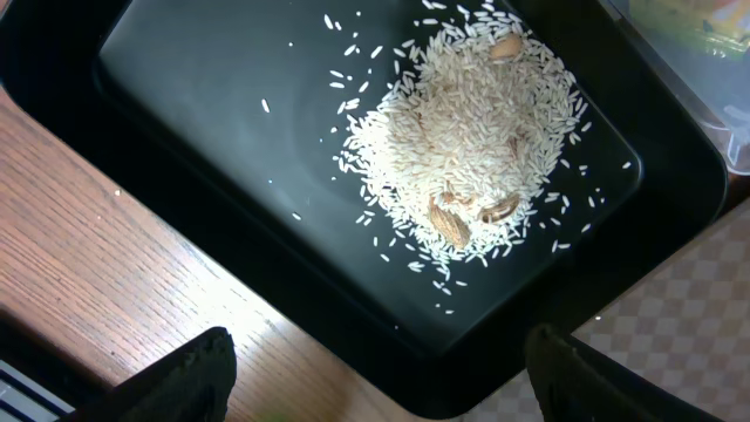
Question: In the hand cam, gripper up or down to aim squarely at the black tray seen at (438, 362)?
Answer: Down

Question: From the jaws, how far left or right is the black tray seen at (438, 362)? Measure in centimeters. A rough figure will do. Say it as you would aloud.
Answer: Right by four centimetres

Question: What is the depth gap between the gripper fingertips and the black tray seen at (438, 362), along the approach direction only? Measure in centimeters. A rough figure will do. Say it as you would aloud.
Answer: Ten centimetres

